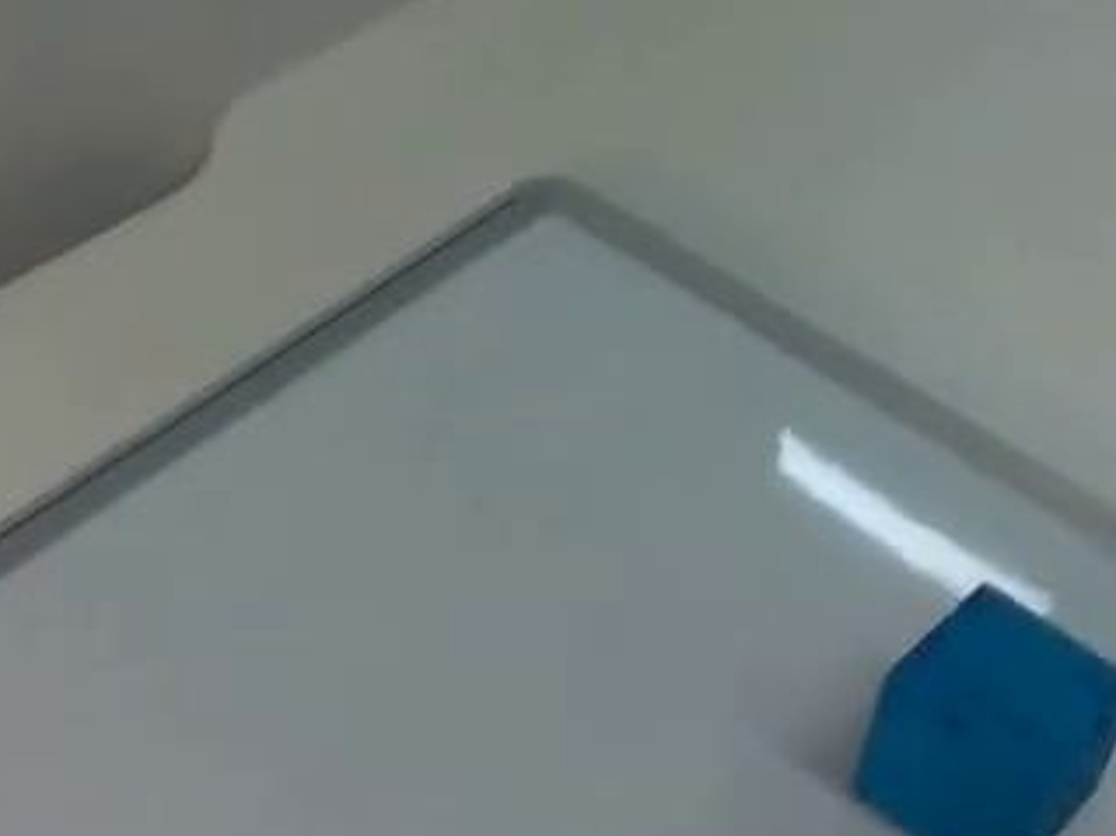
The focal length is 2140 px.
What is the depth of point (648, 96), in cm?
83.1
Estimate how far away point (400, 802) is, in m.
0.57
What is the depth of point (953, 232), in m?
0.79
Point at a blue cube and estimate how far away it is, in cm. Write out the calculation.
Pixel: (991, 736)
Edges: (897, 665), (1082, 804)
Span in the image = sqrt((1082 - 897)^2 + (804 - 665)^2) = 231 px
True span: about 6.0 cm
Depth = focal length * true span / span in the image = 2140 * 6.0 / 231 = 55.6 cm
